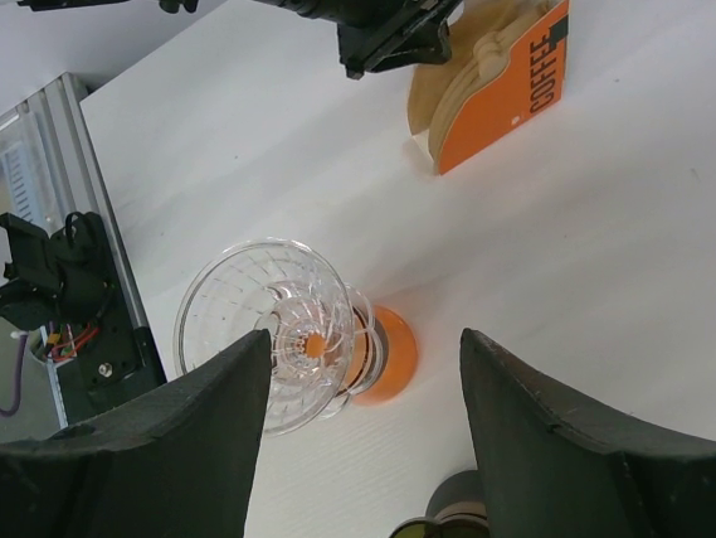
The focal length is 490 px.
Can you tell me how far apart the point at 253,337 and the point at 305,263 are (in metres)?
0.137

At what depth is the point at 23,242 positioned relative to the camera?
1.450ft

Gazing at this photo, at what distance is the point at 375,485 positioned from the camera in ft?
1.389

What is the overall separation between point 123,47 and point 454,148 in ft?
1.586

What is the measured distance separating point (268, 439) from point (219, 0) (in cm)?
52.5

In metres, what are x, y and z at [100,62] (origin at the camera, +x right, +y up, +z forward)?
(-0.340, 0.272, 0.657)

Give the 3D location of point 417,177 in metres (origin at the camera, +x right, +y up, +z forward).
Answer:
(0.057, 0.088, 0.475)

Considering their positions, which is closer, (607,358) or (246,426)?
(246,426)

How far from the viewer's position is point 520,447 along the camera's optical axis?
0.291 feet

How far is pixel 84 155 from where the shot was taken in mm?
612

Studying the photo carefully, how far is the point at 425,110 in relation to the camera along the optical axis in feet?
1.412

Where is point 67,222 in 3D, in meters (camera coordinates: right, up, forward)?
(-0.321, 0.051, 0.547)

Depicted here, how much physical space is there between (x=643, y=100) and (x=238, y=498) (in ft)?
1.535

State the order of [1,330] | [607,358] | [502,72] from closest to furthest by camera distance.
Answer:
1. [502,72]
2. [607,358]
3. [1,330]

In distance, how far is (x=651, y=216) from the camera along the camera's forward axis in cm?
40.5

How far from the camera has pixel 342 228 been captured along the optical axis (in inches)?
19.18

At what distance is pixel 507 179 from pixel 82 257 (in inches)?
18.15

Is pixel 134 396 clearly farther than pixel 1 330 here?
No

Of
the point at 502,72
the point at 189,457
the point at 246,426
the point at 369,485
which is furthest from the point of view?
the point at 369,485

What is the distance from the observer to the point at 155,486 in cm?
6.9

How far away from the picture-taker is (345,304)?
0.839ft

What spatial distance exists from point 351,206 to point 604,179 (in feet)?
0.757

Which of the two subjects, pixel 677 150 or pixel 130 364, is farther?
pixel 130 364
